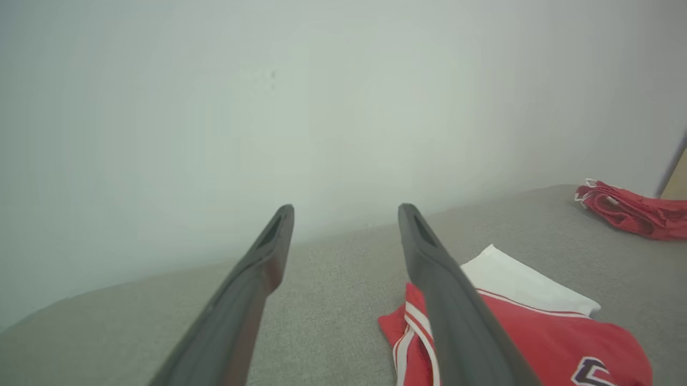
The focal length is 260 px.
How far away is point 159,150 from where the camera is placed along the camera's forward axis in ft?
1.411

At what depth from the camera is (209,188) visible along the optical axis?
1.575ft

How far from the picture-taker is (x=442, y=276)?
74 mm

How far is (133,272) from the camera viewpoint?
497 mm

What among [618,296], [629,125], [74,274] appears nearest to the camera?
[618,296]

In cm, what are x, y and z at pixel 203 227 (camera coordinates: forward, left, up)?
(50.5, 28.4, -4.2)

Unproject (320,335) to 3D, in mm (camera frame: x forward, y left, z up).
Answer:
(262, 27, -133)

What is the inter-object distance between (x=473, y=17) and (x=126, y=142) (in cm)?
68.2

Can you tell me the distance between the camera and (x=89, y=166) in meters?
0.407

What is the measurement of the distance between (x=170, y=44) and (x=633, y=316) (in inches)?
27.68

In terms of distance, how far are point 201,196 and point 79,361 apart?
0.966 feet

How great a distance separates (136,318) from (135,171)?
10.39 inches

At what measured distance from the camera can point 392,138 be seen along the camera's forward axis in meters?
0.550

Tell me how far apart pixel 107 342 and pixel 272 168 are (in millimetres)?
346

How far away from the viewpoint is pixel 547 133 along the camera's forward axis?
67.7 cm

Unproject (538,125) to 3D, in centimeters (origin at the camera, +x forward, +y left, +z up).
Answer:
(65.6, -49.9, 21.1)

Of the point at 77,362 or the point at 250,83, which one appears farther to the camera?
the point at 250,83

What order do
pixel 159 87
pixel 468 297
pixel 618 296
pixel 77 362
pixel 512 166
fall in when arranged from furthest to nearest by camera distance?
pixel 512 166, pixel 159 87, pixel 618 296, pixel 77 362, pixel 468 297

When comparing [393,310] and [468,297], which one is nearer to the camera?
[468,297]

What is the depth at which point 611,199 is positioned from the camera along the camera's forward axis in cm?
41.7

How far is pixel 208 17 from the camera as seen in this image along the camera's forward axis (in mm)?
381

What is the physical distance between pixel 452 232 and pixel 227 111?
435mm
